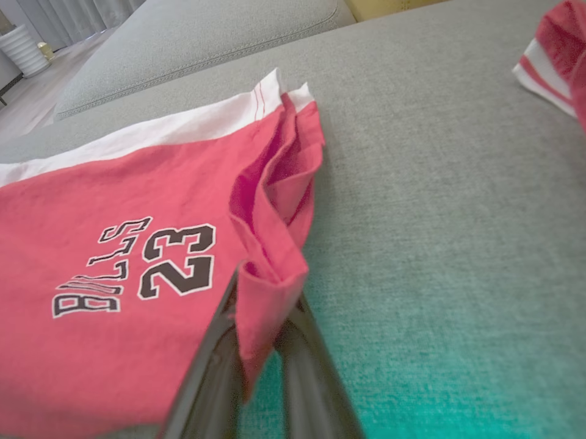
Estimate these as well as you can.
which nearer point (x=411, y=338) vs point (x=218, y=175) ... point (x=411, y=338)
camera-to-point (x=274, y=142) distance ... 140 mm
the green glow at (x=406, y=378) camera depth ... 83 mm
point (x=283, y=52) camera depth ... 266 mm
